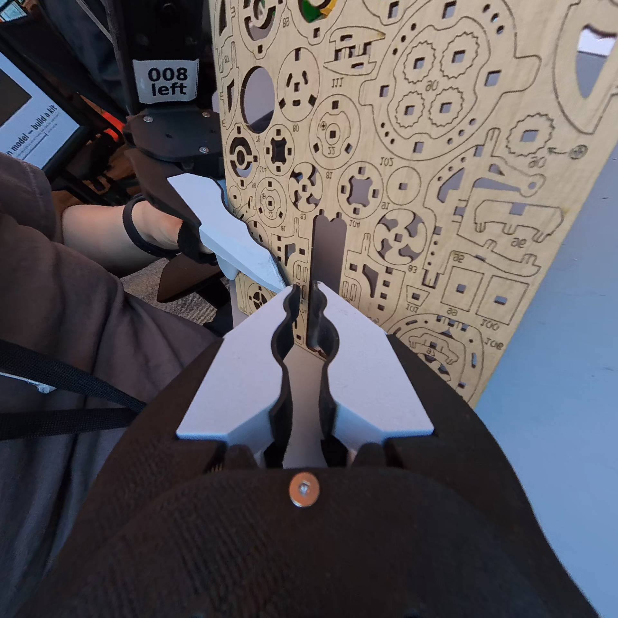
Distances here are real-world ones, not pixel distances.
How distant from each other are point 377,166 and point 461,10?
0.143ft

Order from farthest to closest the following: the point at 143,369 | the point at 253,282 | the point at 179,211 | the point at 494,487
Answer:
1. the point at 143,369
2. the point at 253,282
3. the point at 179,211
4. the point at 494,487

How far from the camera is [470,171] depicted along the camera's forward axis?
84 millimetres

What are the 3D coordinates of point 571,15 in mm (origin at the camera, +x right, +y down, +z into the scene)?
(63, -71, 62)

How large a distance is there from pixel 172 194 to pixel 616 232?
239 millimetres

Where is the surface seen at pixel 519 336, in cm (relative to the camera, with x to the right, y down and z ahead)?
(10.4, 1.3, 12.7)

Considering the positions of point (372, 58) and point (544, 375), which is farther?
point (544, 375)

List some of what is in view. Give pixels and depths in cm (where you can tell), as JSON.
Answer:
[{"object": "narrow wooden strip", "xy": [302, 301]}, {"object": "sheet", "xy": [384, 173], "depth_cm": 10.1}]

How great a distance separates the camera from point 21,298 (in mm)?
181

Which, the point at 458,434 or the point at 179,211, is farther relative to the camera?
the point at 179,211

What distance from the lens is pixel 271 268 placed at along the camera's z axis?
0.497 feet

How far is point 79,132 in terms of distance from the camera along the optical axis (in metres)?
0.561

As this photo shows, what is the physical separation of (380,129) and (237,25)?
3.49 inches

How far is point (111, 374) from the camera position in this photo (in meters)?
0.200

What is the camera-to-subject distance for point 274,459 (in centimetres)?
14.7

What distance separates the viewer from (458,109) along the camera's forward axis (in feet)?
0.265

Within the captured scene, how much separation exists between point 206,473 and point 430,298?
96mm

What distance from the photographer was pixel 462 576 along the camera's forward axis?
1.58 inches
